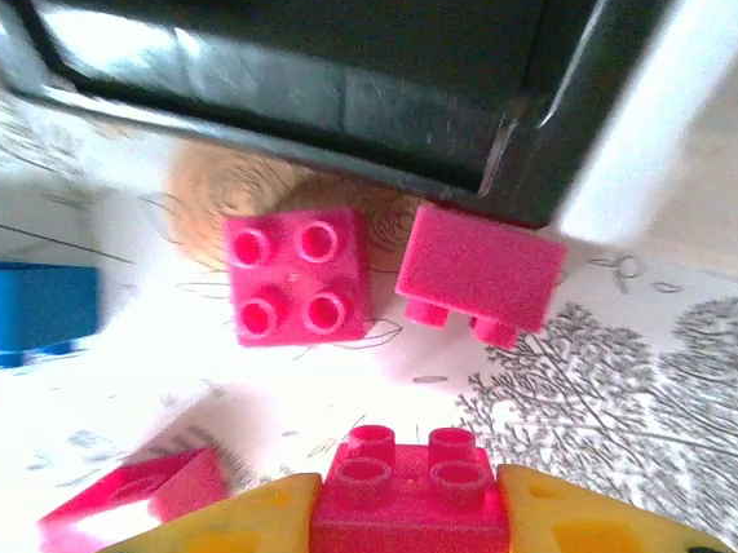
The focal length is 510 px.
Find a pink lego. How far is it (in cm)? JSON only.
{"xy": [409, 526], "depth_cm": 7.3}
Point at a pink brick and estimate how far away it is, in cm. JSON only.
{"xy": [299, 268], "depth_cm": 11.8}
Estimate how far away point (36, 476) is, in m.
0.15
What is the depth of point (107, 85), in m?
0.10
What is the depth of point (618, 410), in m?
0.14
